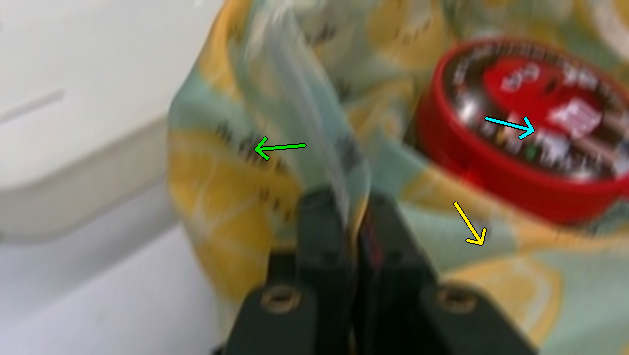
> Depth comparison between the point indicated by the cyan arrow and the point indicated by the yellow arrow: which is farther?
point indicated by the cyan arrow
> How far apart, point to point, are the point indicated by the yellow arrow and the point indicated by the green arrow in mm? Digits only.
52
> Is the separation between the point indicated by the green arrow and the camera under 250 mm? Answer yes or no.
Yes.
